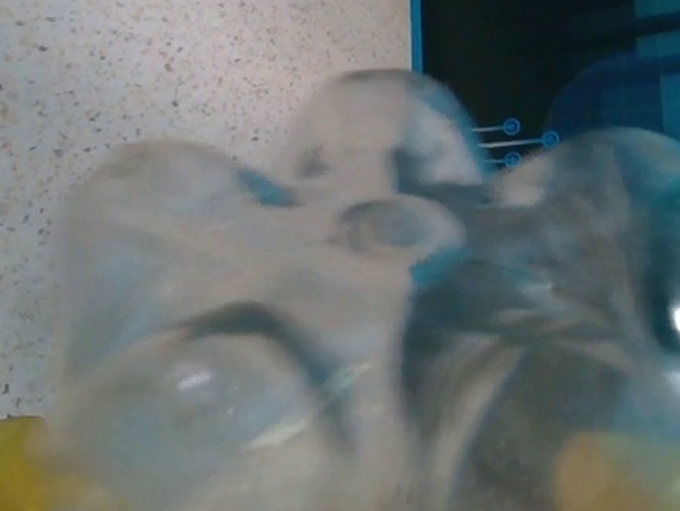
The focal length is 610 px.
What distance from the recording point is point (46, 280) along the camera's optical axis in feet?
0.719

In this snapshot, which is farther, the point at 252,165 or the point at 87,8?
the point at 252,165

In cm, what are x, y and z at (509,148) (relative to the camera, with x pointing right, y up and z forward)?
(18.4, 11.7, 67.5)

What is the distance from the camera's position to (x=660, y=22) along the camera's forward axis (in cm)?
61.8

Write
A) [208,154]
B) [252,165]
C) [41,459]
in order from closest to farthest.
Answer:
[41,459], [208,154], [252,165]

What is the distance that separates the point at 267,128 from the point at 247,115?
2.3 cm

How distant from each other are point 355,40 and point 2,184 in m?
0.365

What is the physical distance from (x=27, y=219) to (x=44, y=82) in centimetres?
5.3

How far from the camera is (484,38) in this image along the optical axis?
27.16 inches

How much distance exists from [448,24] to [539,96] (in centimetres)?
13.8

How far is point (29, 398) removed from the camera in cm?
21.2

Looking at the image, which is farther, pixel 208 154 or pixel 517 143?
pixel 517 143

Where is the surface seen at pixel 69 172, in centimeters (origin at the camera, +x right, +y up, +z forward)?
(-10.5, 3.2, 23.0)

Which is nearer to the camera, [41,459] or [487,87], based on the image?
[41,459]

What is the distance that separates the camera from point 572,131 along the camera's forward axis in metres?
0.650

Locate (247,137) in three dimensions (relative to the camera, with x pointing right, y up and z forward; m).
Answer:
(-0.054, 0.068, 0.348)

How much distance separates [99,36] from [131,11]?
0.085ft

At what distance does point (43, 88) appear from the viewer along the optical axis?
218 millimetres

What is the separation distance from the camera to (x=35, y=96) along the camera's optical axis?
0.215m

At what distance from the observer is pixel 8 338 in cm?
20.4

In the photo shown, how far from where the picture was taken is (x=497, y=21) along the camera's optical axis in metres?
0.684

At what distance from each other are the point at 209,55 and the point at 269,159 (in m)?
0.077

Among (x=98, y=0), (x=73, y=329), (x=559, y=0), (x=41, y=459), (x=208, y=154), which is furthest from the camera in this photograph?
(x=559, y=0)
